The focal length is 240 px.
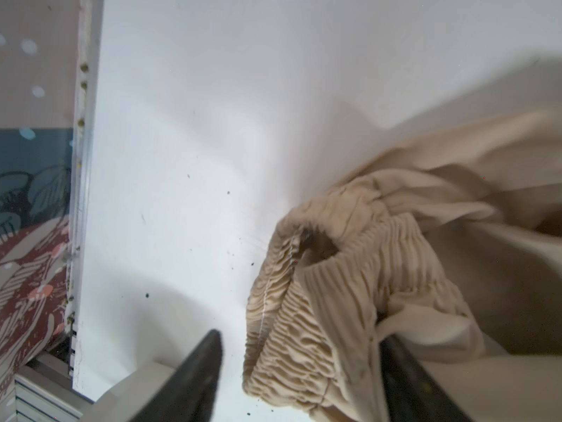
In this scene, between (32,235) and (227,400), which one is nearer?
(227,400)

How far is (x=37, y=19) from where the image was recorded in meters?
0.175

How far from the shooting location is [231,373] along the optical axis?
205mm

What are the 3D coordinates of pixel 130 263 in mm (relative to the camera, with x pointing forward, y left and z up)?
(194, 115, -38)

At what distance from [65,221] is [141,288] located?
13.8cm

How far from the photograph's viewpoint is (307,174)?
135mm

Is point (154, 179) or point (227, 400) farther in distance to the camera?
point (227, 400)

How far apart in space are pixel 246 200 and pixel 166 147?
0.059 metres

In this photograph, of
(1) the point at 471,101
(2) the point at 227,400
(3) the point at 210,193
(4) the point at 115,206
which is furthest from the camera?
(2) the point at 227,400

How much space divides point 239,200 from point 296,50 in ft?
0.276

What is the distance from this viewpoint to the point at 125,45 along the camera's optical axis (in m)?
0.141

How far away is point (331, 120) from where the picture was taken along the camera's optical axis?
12.3 cm

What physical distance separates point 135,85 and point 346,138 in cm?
12.8

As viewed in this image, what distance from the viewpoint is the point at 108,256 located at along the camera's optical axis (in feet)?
0.651

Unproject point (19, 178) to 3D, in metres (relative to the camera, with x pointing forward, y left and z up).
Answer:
(0.211, 0.213, 0.025)

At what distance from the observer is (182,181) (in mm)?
159

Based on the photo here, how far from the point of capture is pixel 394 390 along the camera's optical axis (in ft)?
0.245
